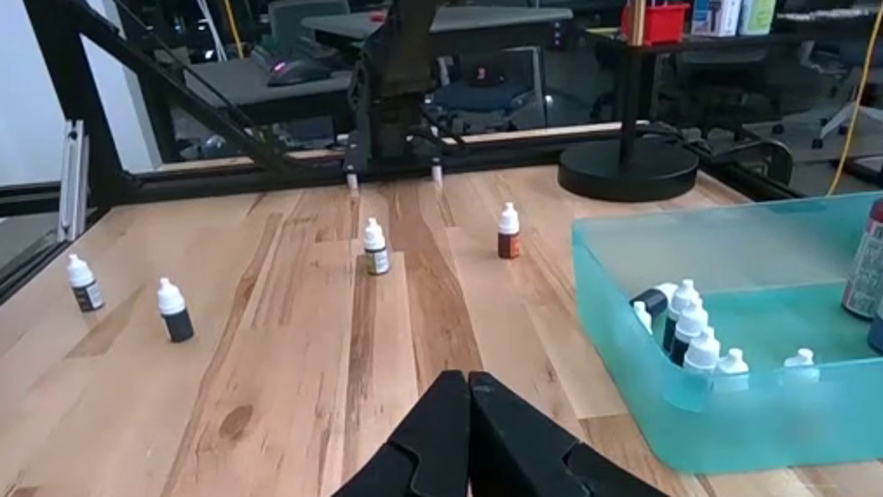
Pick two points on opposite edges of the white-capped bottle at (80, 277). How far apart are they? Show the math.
Real size ~ 4.7 cm
Edge pixels: (73, 256), (93, 310)
Apparent size = sqrt((93 - 73)**2 + (310 - 256)**2) = 58 px
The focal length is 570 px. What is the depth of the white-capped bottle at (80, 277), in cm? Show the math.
Depth = focal length * real size / apparent size = 570 * 4.7 / 58 = 46.2 cm
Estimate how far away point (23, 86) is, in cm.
238.2
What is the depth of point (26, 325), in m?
0.468
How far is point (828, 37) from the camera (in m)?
2.025
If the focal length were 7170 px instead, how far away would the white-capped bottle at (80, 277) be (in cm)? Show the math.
Depth = focal length * real size / apparent size = 7170 * 4.7 / 58 = 581.0 cm
